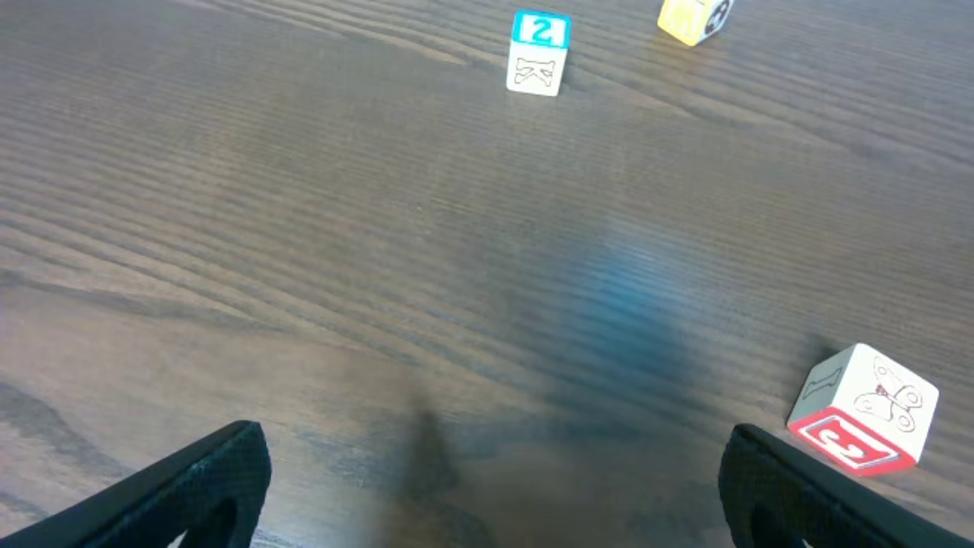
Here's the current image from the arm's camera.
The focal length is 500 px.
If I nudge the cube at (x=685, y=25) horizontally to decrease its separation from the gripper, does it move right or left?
Left.
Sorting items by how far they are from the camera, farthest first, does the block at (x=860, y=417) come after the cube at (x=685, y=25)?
Yes.
